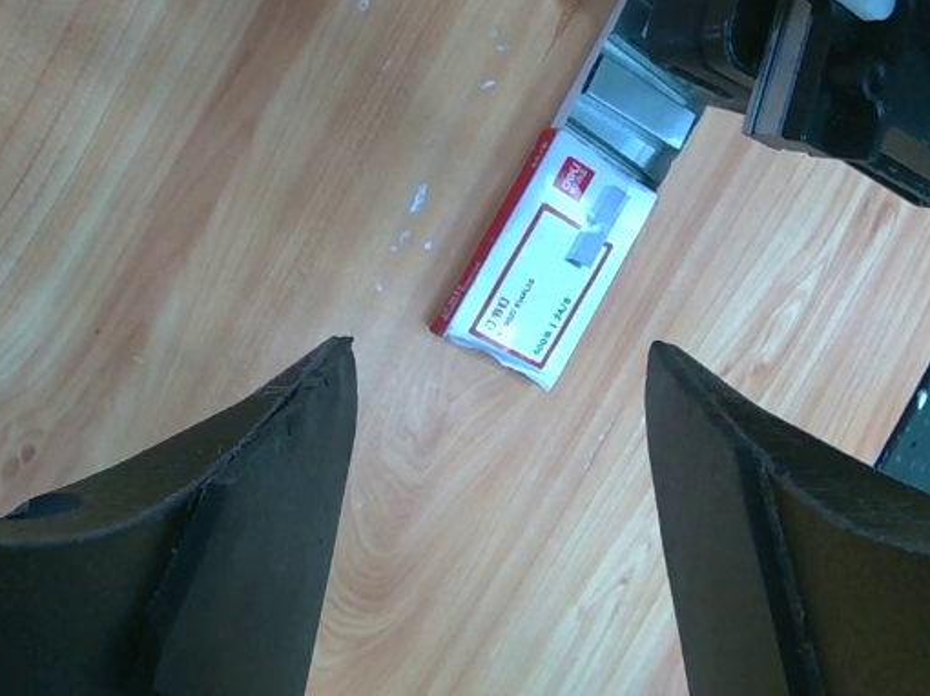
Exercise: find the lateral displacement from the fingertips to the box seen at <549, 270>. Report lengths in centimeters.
right: 1.4
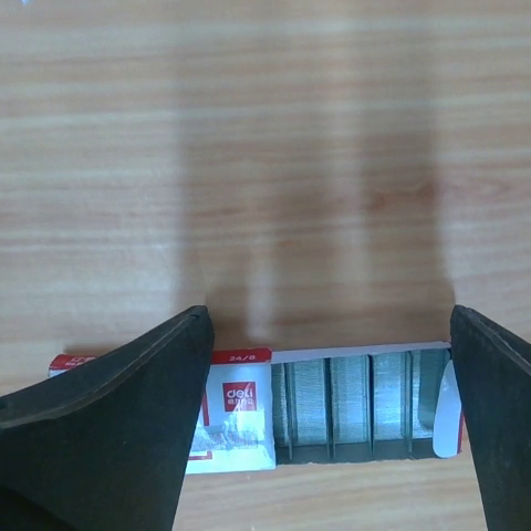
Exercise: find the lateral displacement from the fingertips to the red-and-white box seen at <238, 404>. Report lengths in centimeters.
left: 2.3
